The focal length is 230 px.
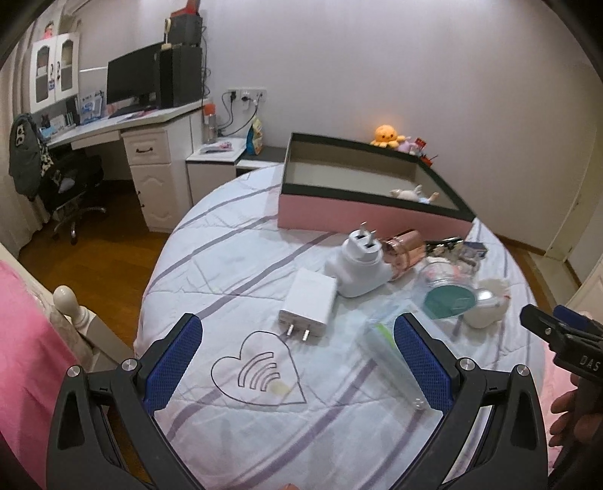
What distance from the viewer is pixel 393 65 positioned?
0.98 meters

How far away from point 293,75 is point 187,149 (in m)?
0.76

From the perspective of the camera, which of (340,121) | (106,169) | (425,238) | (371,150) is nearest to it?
(425,238)

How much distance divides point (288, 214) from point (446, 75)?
159.3cm

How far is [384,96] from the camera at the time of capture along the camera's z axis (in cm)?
113.3

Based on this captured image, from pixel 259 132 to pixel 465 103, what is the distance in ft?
4.64

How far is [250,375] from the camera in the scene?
148mm

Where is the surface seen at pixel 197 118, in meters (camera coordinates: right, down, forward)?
(-0.579, -0.762, 1.130)

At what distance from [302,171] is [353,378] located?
0.35m

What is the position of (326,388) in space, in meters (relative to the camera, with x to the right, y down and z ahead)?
(0.022, 0.101, 0.146)

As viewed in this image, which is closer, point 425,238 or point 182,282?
point 182,282

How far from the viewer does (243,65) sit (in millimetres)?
1069

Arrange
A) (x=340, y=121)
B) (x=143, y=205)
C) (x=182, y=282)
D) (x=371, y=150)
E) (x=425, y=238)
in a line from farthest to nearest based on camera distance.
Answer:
1. (x=340, y=121)
2. (x=143, y=205)
3. (x=371, y=150)
4. (x=425, y=238)
5. (x=182, y=282)

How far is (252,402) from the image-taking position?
133 millimetres

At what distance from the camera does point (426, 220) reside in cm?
26.9

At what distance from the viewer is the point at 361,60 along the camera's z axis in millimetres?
1002

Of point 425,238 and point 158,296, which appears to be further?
point 425,238

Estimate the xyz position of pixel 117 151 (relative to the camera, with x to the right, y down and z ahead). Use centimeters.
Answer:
(-156.6, -84.9, 145.8)

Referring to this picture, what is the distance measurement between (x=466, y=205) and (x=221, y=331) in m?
0.37

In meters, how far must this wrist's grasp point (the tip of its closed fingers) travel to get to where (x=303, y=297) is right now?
0.06

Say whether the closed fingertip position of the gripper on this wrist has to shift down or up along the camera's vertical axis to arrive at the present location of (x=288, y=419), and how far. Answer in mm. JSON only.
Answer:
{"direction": "down", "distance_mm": 81}

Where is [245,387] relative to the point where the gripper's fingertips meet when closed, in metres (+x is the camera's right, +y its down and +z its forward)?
(-0.035, 0.064, 0.010)

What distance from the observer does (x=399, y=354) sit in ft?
0.46

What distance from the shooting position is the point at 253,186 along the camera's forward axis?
355mm

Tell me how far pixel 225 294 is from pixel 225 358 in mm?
61

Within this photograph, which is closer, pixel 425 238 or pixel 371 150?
pixel 425 238

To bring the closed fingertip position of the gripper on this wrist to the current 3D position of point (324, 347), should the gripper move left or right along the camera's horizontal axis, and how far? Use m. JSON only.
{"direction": "right", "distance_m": 0.023}
